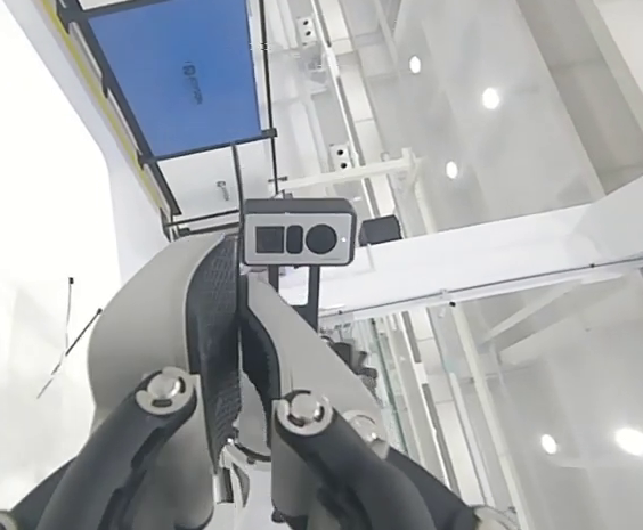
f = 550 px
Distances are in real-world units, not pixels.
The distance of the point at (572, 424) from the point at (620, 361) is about 75.6 cm.
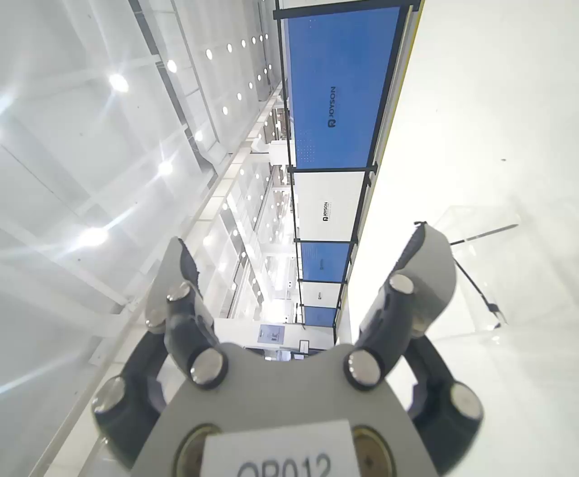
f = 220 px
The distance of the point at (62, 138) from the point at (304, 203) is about 336.7 cm.
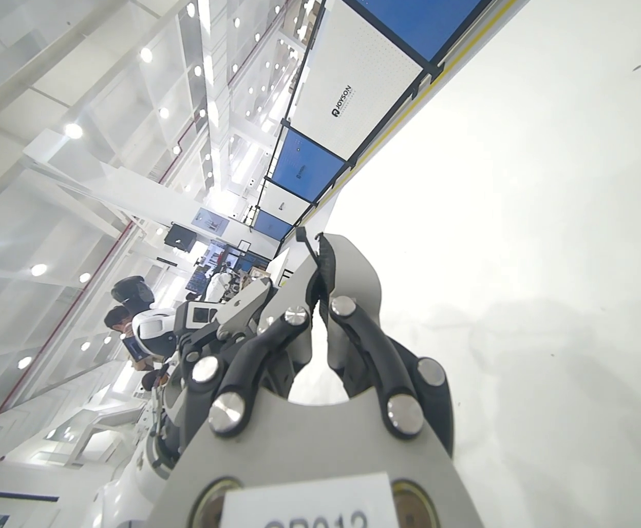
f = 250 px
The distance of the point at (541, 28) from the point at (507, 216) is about 22.1 cm.
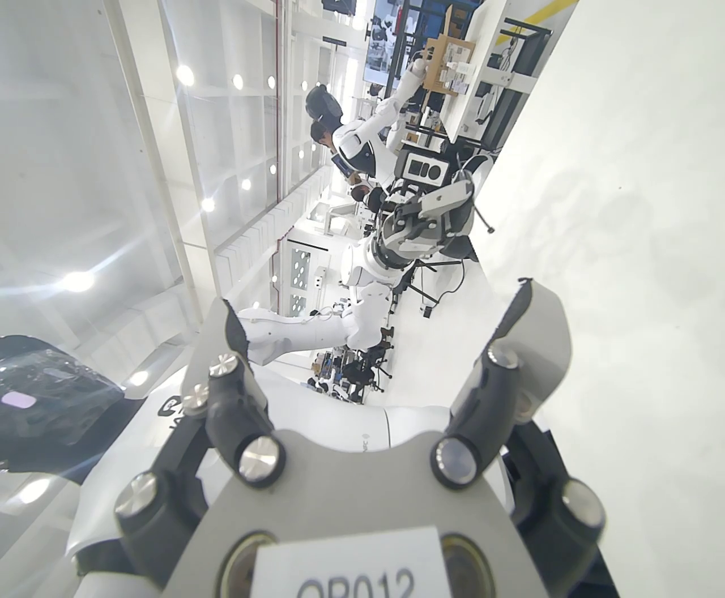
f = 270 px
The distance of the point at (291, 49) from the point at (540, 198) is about 633.1 cm.
